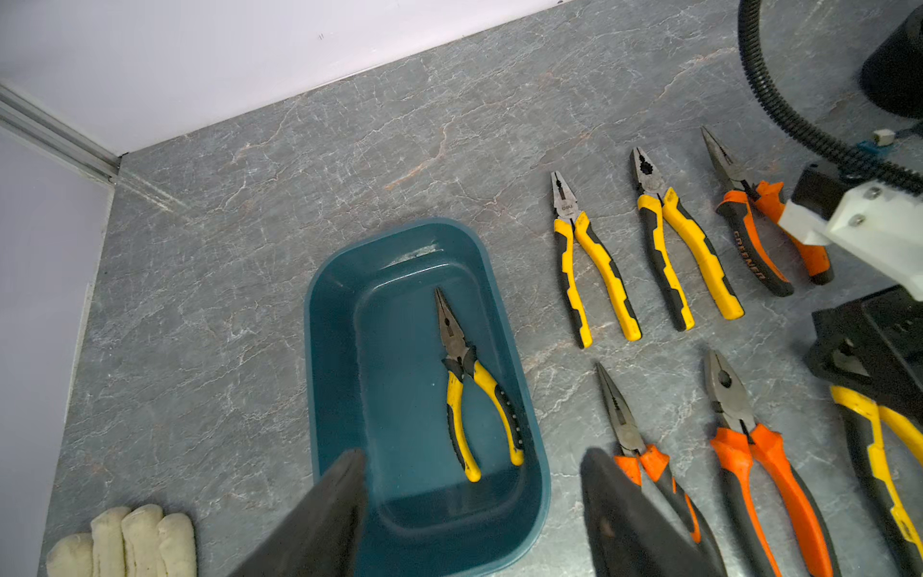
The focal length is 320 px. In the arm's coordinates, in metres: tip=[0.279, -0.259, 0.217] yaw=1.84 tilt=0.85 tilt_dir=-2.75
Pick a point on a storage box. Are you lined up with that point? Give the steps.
Storage box: pixel (330, 360)
Going straight down, the gripper lands at: (497, 435)
Error right in the picture ~ -0.143 m
Error up in the picture ~ 0.057 m
Picture right, in the arm's axes = (cos(yaw), sin(yaw)) = (cos(1.84), sin(1.84)) = (-0.266, 0.964)
Picture up, in the arm's axes = (-sin(yaw), cos(yaw)) = (-0.964, -0.266)
Move = error right * picture right + error up * picture up = -0.143 * (-0.266, 0.964) + 0.057 * (-0.964, -0.266) = (-0.017, -0.153) m
Target = tip + move = (0.279, -0.259) + (-0.017, -0.153) = (0.262, -0.412) m
Distance to move = sqrt((-0.017)**2 + (-0.153)**2) = 0.154 m
Lined up (within 0.02 m)? 0.154 >= 0.02, so no
